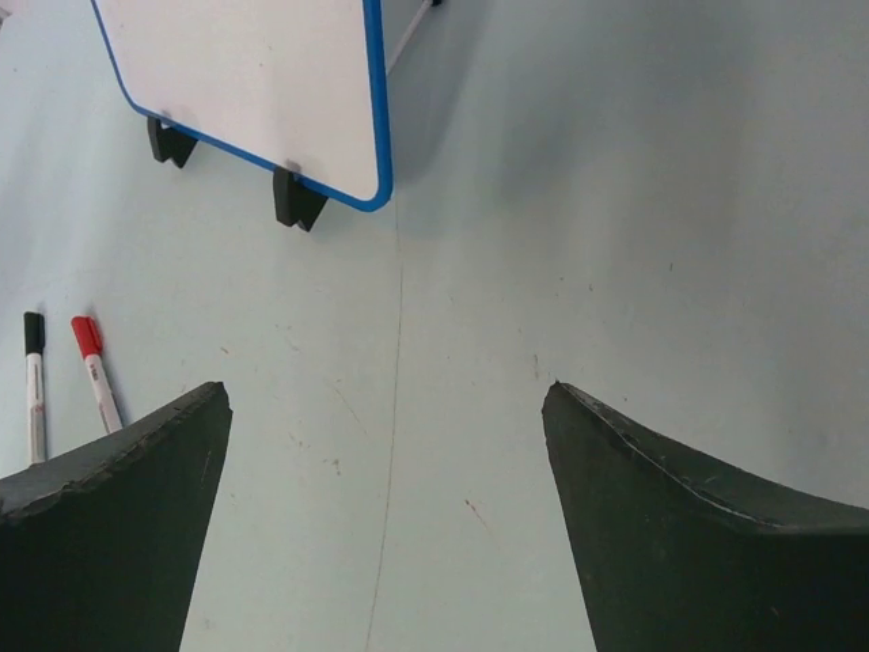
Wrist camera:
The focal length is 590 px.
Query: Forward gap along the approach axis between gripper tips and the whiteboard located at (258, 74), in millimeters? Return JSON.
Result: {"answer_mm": 201}
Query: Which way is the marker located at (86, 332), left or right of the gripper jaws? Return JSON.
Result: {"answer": "left"}
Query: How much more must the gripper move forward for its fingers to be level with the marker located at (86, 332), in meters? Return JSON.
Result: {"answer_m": 0.179}
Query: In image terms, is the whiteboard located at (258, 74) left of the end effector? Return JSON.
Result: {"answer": true}
